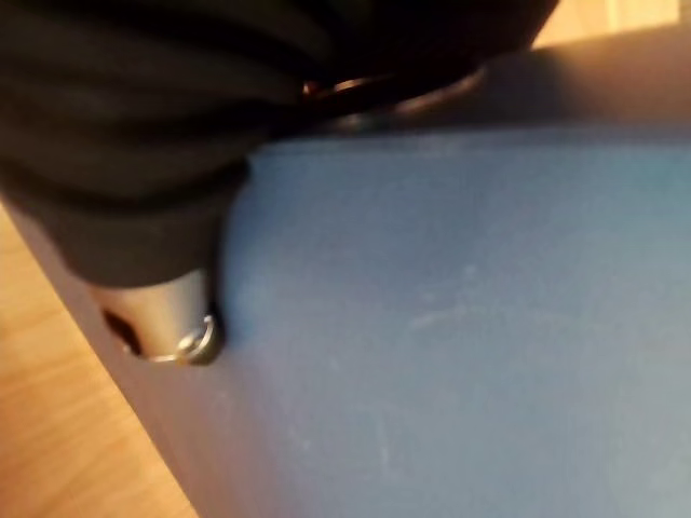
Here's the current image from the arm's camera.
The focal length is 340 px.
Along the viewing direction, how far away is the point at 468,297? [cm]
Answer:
It's about 6.1 centimetres away.
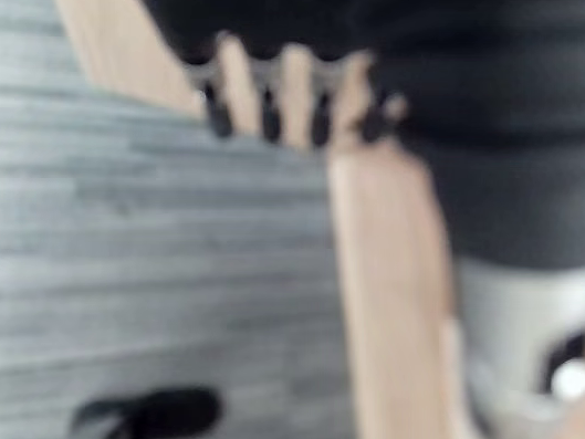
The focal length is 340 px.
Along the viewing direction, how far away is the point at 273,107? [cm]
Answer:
It's about 14.4 centimetres away.
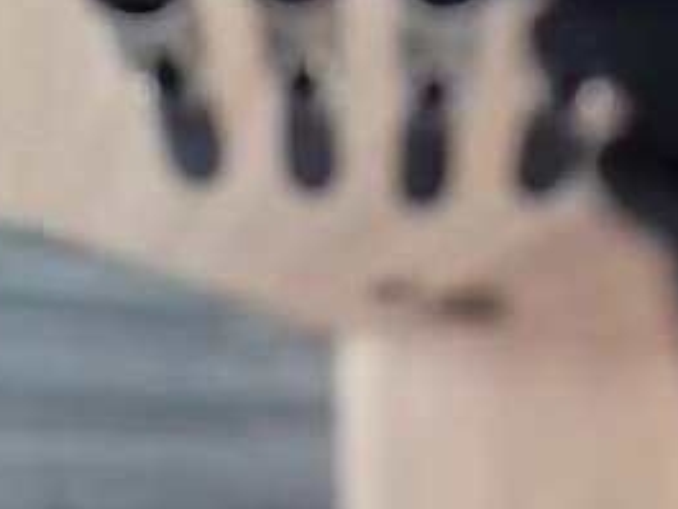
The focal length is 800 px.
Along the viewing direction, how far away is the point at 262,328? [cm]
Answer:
It's about 65.4 centimetres away.
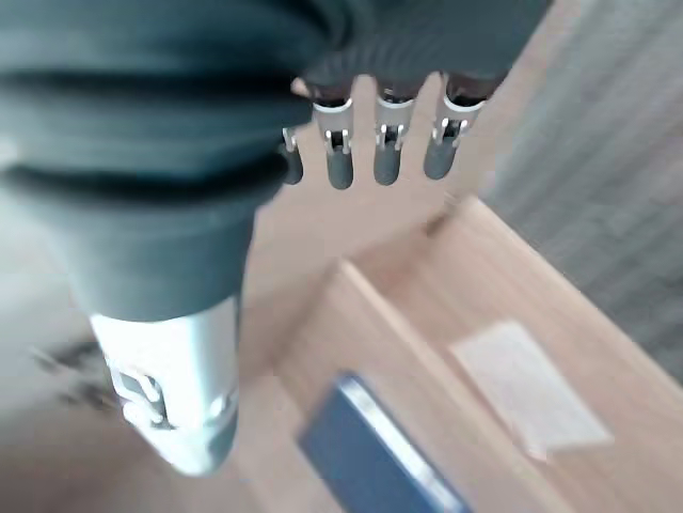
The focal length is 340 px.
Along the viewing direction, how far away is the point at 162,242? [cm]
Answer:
It's about 7.8 centimetres away.
